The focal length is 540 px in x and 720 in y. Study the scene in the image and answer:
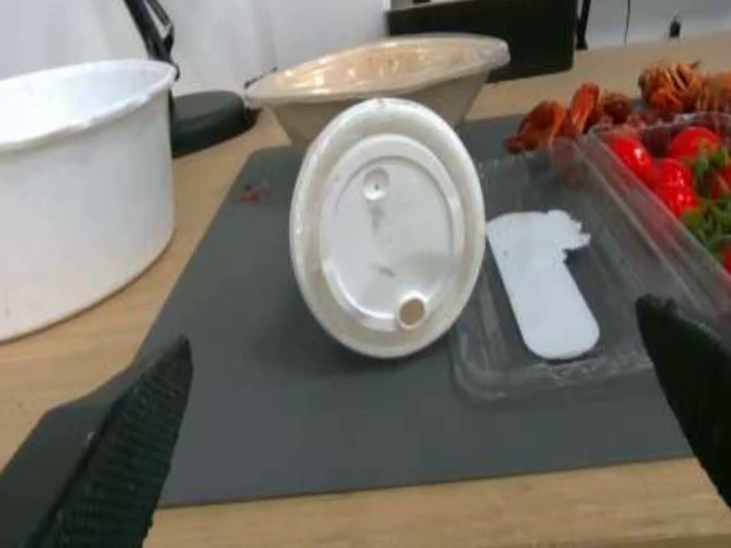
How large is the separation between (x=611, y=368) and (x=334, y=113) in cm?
24.6

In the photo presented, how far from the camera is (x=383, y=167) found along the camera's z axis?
236mm

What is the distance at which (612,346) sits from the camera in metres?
0.238

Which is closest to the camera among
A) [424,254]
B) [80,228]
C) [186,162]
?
[424,254]

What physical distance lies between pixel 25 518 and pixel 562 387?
0.194m

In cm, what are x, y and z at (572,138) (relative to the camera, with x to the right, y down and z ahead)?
(14.4, -7.0, 37.6)

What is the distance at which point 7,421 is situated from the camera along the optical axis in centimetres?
27.0

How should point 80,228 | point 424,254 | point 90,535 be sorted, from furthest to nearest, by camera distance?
point 80,228 > point 424,254 > point 90,535

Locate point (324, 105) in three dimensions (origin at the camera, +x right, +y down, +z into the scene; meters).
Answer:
(-0.029, -0.091, 0.394)

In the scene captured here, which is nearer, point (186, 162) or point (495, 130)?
point (495, 130)

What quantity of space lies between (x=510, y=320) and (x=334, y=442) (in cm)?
10.1

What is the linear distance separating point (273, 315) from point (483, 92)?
426mm

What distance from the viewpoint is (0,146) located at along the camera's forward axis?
0.278 meters

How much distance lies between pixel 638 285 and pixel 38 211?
32.3cm

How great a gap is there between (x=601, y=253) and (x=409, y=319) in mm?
122

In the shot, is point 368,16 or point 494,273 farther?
point 368,16

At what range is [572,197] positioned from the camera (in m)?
0.346

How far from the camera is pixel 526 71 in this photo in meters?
0.676

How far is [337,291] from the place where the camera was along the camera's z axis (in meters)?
0.239

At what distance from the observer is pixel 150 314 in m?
0.334

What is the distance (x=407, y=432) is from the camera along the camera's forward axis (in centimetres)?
22.0

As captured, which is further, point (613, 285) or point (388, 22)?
point (388, 22)

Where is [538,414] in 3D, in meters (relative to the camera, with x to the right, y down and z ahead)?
(0.070, 0.043, 0.217)
